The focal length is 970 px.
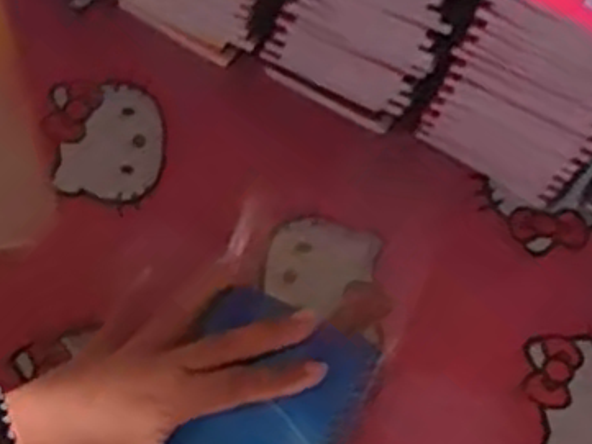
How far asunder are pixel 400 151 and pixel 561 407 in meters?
0.178

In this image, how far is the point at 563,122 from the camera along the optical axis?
522 mm

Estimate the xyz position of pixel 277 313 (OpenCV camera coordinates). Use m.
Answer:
(-0.010, 0.047, 0.489)

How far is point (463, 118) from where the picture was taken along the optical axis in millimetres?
562

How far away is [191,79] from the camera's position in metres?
0.608

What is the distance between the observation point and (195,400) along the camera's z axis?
451 millimetres

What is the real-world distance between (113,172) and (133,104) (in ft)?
0.163

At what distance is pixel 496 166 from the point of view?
0.579 meters

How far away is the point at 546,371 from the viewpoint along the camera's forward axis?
1.789 feet

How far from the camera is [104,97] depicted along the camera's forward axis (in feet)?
1.954

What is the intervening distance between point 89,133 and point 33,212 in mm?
60

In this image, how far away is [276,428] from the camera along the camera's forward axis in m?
0.459

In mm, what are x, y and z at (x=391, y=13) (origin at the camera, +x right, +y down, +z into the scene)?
(48, -107, 526)

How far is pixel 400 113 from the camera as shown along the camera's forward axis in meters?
0.593

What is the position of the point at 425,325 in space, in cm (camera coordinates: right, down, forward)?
(7.3, 6.0, 55.4)

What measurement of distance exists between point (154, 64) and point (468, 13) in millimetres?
207

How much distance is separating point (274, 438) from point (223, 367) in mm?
42
